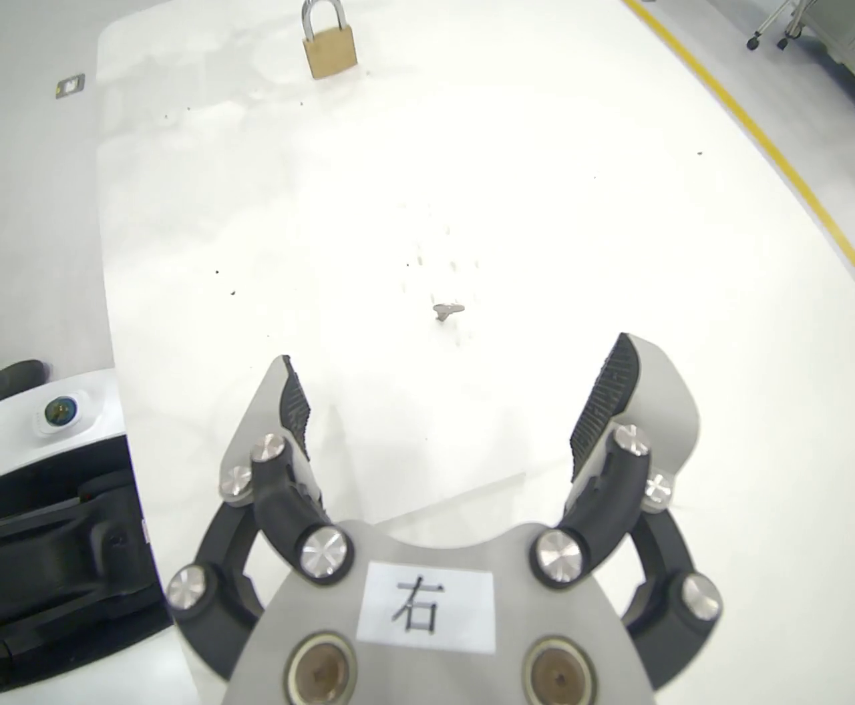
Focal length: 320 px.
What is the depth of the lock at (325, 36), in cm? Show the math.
True span ~ 4.4 cm
Opposite edges: (303, 41), (351, 32)
Span in the image = sqrt((351 - 303)**2 + (41 - 32)**2) = 49 px
Distance from the camera = focal length * true span / span in the image = 320 * 4.4 / 49 = 28.7 cm
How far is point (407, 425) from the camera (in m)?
0.203
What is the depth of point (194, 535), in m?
0.179
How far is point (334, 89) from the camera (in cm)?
29.8
